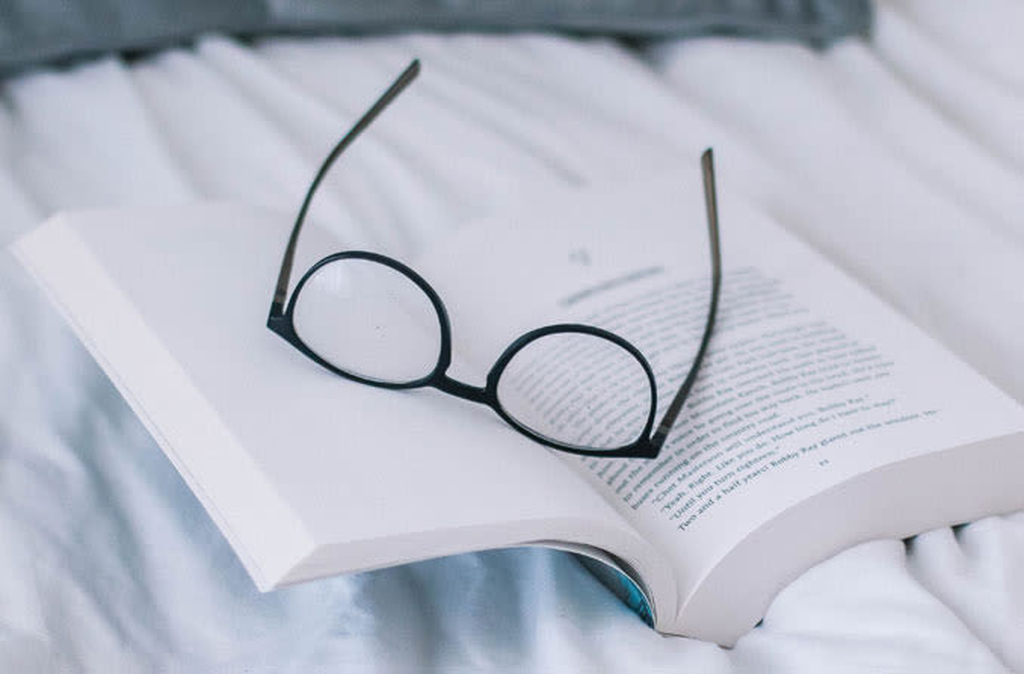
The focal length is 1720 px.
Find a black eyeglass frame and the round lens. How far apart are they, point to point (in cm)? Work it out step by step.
Black eyeglass frame: pixel (499, 367), depth ≈ 54.9 cm
Round lens: pixel (577, 392), depth ≈ 59.8 cm
Offset in the image plane ≈ 2.9 cm
Depth offset = 59.8 − 54.9 = 4.9 cm
Total distance = √(offset in the image plane² + depth offset²) = √(2.9² + 4.9²) = 5.7 cm
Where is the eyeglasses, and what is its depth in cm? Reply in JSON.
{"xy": [530, 369], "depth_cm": 61.3}
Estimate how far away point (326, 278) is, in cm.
56.6
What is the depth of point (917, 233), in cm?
75.6
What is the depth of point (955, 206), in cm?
76.6
